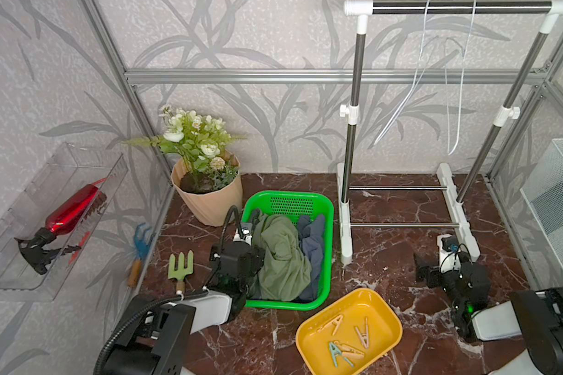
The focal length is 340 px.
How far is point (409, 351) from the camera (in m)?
0.849
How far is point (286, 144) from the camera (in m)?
1.177
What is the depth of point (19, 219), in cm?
64.8
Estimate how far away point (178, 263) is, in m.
0.999
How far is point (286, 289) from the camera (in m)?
0.851
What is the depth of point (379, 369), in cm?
81.9
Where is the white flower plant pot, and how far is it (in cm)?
(206, 170), 99.5 cm
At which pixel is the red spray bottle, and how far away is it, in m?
(76, 209), 0.678 m
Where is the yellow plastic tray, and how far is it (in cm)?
(350, 332), 86.4 cm
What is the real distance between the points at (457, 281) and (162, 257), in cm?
82.1
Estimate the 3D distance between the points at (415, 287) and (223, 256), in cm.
54.4
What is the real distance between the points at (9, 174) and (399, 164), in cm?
107.2
